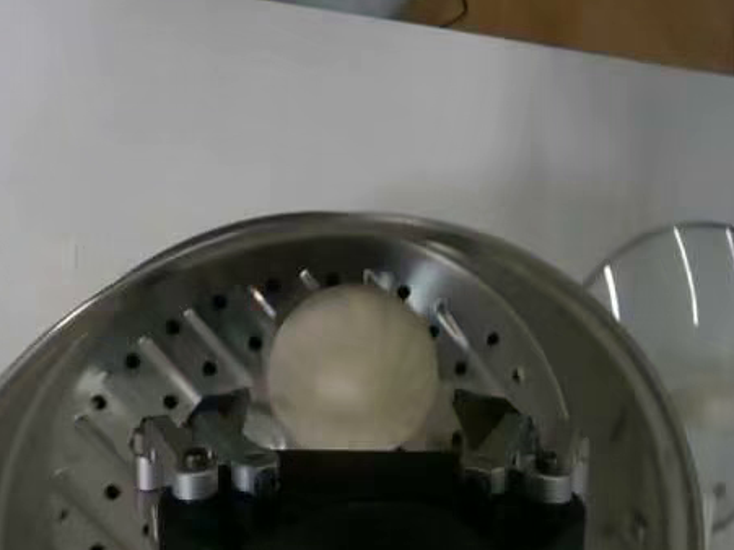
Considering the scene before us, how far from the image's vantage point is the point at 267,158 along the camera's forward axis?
1.241 ft

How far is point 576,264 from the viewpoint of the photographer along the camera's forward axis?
456 millimetres

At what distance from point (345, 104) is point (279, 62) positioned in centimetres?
5.6

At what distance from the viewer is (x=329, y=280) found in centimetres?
25.0

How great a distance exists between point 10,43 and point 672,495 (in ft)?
1.451

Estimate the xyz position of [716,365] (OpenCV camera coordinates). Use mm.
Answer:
(314, 81, 501)

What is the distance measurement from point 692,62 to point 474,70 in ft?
4.085

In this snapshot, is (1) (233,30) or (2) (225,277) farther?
(1) (233,30)

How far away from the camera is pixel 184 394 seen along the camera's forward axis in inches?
9.17

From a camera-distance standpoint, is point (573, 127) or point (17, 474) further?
point (573, 127)

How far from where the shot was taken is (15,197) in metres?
0.333

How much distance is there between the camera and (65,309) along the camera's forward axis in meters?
0.349

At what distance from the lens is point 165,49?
0.352 m

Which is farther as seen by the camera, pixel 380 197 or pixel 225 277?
pixel 380 197

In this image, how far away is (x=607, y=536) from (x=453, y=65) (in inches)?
12.85

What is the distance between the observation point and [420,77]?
405 mm

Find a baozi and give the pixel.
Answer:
(350,368)

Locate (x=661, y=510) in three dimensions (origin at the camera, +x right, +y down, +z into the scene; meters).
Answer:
(0.128, 0.103, 0.242)
